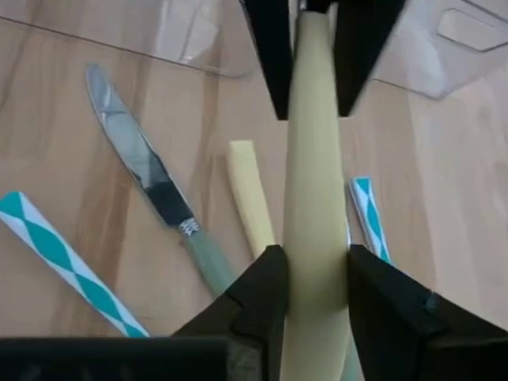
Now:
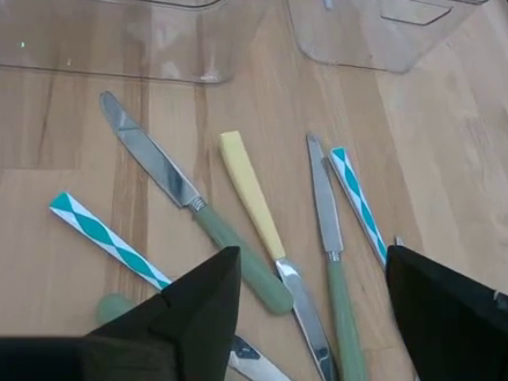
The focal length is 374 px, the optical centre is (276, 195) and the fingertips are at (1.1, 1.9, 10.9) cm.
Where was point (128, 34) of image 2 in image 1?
out of view
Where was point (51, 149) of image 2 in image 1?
[9, 126]
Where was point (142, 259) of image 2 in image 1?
[108, 293]
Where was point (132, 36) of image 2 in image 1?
[139, 2]
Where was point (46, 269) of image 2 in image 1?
out of view
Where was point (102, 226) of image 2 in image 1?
[61, 243]
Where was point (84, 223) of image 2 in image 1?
[37, 236]
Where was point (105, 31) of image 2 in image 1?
out of view
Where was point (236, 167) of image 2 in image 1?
[242, 185]
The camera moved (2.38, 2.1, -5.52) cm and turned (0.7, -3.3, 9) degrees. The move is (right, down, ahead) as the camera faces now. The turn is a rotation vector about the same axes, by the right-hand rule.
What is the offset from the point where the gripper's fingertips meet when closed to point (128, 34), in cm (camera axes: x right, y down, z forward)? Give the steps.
In image 1: out of view, so can't triangulate
Depth by eye ≈ 27.0 cm
Right of the camera ≈ -10.8 cm
Down from the camera ≈ -11.8 cm
From the fingertips = (right, down, depth) − fingertips = (-10.8, -11.8, 27.0) − (1.1, 1.9, 10.9) = (-11.9, -13.7, 16.1) cm
Between the fingers? no
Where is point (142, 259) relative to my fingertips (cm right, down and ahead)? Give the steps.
In image 1: (108, 293)
Lens distortion: small
Corrected for the turn = (108, 293) rotated by (-0.7, 3.3, -9) degrees = (150, 319)
Disparity in y = 319 − 259 = 60 px
Pixels from centre = 319 − 195 = 124 px
Depth = (focal length × move down − pixels from centre × move ahead) ÷ disparity = (374 × 2.1 − 124 × (-5.52)) ÷ 60 = (785.4 − (-684.48)) ÷ 60 = 1469.88 ÷ 60 = 24.5 cm
Right of the camera = (x − centre x) × depth ÷ focal length = (142 − 276) × 24.5 ÷ 374 = -8.8 cm
Down from the camera = (y − centre y) × depth ÷ focal length = (259 − 195) × 24.5 ÷ 374 = 4.2 cm
From the fingertips = (right, down, depth) − fingertips = (-8.8, 4.2, 24.5) − (1.1, 1.9, 10.9) = (-9.9, 2.3, 13.6) cm
Between the fingers? no
